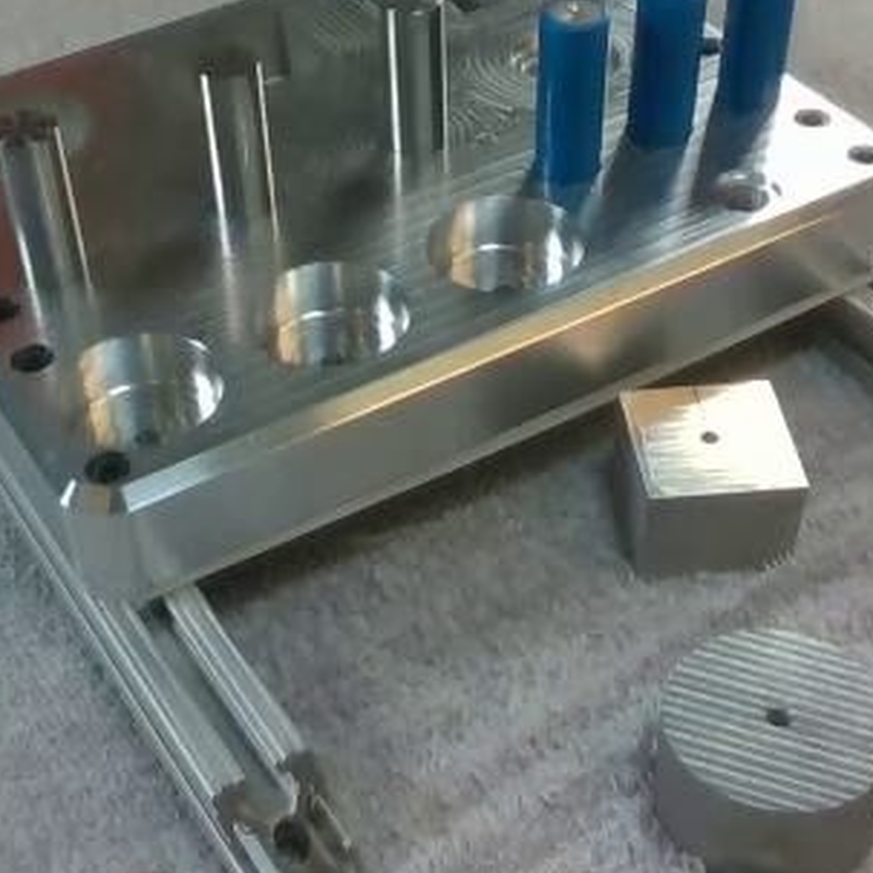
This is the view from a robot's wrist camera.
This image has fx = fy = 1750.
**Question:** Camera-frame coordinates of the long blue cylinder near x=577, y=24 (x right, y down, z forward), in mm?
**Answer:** [52, -109, 442]

